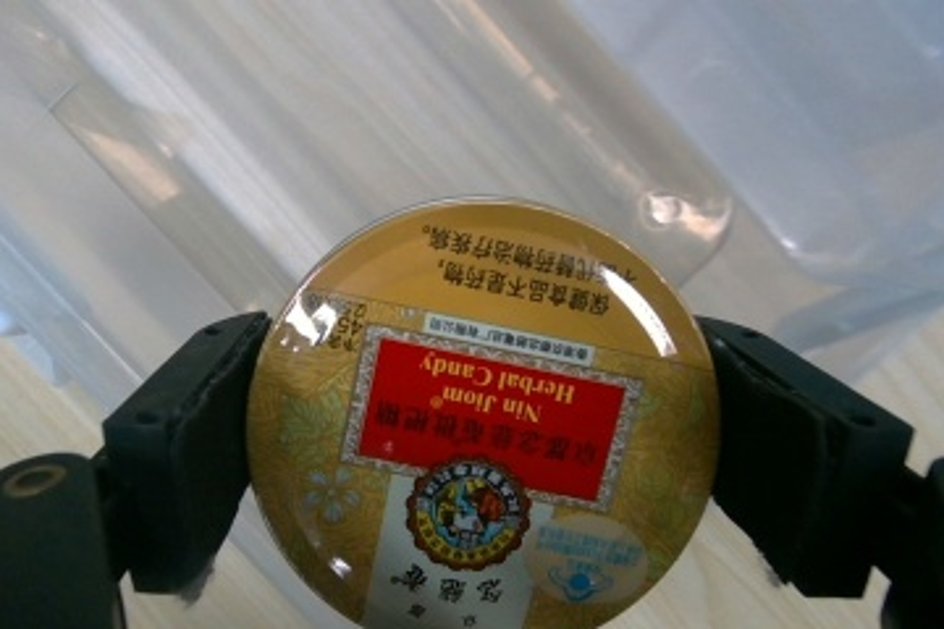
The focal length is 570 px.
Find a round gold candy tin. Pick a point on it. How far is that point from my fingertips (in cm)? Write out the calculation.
Where the fingertips would meet: pixel (469, 347), depth ≈ 11.2 cm
Round gold candy tin: pixel (483, 407), depth ≈ 7.2 cm
Ahead = object depth − fingertip depth = 7.2 − 11.2 = -4.0 cm
Right of the fingertips ≈ -0.1 cm
Down from the fingertips ≈ 0.5 cm
Distance = √(ahead² + right² + down²) = √((-4.0)² + (-0.1)² + 0.5²) = 4.0 cm
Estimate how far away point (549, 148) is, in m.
0.217
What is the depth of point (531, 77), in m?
0.215
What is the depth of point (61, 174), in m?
0.216
